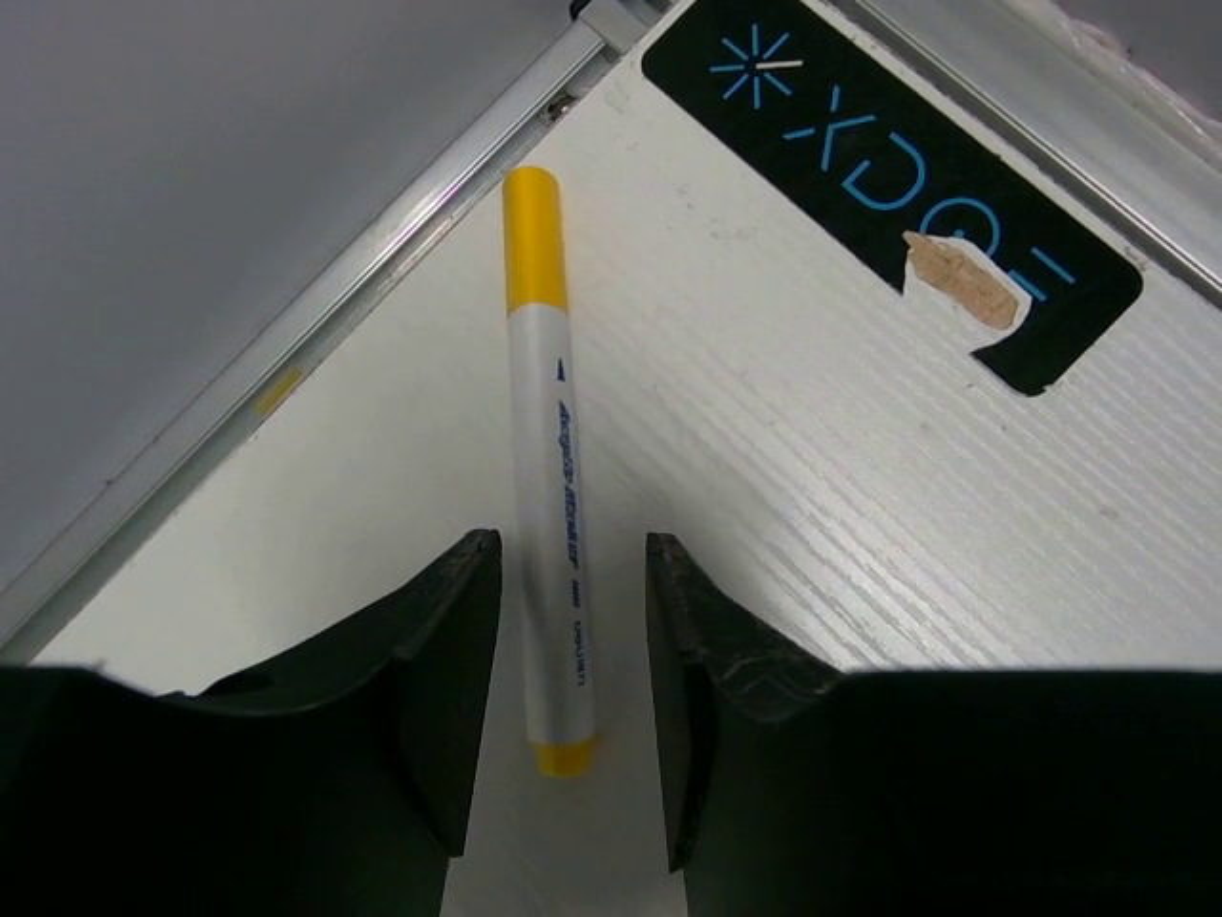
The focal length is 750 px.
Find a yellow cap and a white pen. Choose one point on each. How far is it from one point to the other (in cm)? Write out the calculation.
Yellow cap: at (531, 191), depth ~ 16.1 cm
White pen: at (548, 507), depth ~ 15.6 cm
Difference across the image ~ 6.8 cm
Depth difference = 16.1 - 15.6 = 0.5 cm
Straight-line distance = sqrt(difference across the image**2 + depth difference**2) = sqrt(6.8**2 + 0.5**2) = 6.8 cm
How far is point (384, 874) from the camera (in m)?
0.077
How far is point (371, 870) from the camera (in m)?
0.074
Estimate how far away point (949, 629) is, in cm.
14.4
